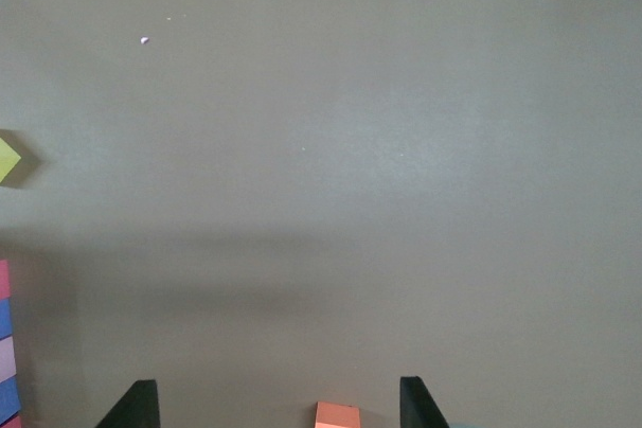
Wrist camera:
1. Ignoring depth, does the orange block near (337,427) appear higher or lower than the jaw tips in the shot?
lower
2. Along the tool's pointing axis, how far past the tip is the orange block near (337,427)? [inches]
14.5 in
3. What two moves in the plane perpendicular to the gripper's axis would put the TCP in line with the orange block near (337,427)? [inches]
2.2 in to the right / 9.8 in down
